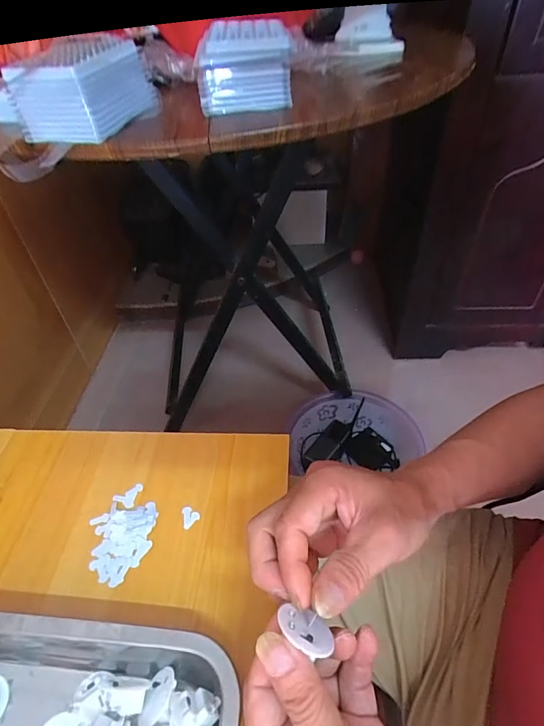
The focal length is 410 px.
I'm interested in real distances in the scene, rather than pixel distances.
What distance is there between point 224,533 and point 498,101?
2.907 ft

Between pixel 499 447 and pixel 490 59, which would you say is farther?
pixel 490 59

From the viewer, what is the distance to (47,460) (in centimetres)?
41.4

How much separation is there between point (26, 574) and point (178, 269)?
1.240 metres

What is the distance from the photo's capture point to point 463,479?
308mm

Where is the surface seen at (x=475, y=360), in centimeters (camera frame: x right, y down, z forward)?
(57.7, -0.7, 117.3)

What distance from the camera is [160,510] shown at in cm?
37.1

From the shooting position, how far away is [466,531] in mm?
382

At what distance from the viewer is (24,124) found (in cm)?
42.2

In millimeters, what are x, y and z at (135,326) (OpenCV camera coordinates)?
(-444, -117, 1346)

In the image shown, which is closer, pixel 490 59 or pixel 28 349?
pixel 490 59

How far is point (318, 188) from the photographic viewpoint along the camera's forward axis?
1387 mm

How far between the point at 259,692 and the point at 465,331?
3.563 ft

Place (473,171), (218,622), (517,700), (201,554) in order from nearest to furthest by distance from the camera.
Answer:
(517,700)
(218,622)
(201,554)
(473,171)

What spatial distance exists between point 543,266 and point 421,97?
69.3 centimetres

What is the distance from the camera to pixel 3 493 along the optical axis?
0.392m

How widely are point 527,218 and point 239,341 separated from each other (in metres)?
0.768

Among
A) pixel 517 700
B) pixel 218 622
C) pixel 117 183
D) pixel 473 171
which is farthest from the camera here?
pixel 117 183

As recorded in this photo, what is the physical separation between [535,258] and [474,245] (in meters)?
0.155

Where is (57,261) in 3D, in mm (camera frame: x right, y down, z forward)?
(-567, -268, 1092)

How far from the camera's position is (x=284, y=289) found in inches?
53.49

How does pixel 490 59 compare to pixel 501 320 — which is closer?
pixel 490 59

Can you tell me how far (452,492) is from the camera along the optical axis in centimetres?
29.9
